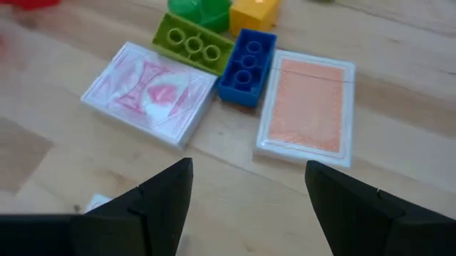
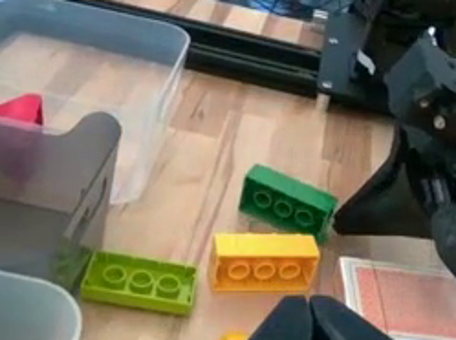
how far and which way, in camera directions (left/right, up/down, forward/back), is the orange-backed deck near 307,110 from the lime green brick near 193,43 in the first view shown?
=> right by 0.089 metres, down by 0.059 metres and back by 0.023 metres
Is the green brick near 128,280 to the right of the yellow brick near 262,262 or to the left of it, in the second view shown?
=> left
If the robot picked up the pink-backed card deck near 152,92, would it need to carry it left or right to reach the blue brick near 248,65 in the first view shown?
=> right
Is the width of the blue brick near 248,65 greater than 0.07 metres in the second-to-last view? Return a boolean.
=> false
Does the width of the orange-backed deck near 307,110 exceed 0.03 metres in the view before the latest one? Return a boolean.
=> true
